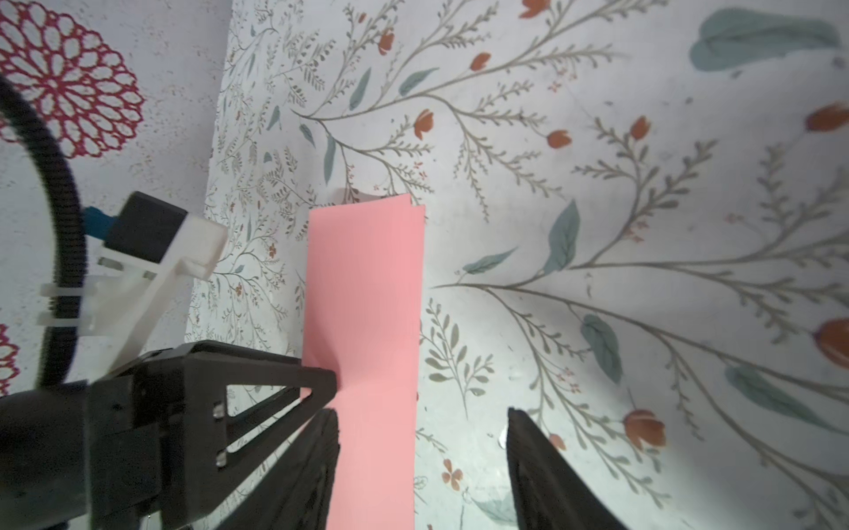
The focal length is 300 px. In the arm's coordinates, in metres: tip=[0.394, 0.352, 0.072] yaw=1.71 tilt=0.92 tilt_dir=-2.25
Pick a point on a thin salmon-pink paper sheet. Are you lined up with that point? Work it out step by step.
Thin salmon-pink paper sheet: pixel (367, 238)
Where the gripper would land if lowered vertically: (497, 391)
Gap right in the picture ≈ -0.083 m
Gap up in the picture ≈ 0.076 m
Picture right, in the arm's axes = (cos(yaw), sin(yaw)) = (cos(1.71), sin(1.71)) = (-0.139, 0.990)
Picture up, in the arm's axes = (-sin(yaw), cos(yaw)) = (-0.990, -0.139)
Move = gap right · picture right + gap up · picture up = -0.083 · (-0.139, 0.990) + 0.076 · (-0.990, -0.139) = (-0.064, -0.093) m
Goal = tip + move = (0.394, 0.352) + (-0.064, -0.093) = (0.330, 0.259) m
Distance to move = √((-0.064)² + (-0.093)²) = 0.113 m
Lined up (within 0.02 m)? 0.113 ≥ 0.02, so no
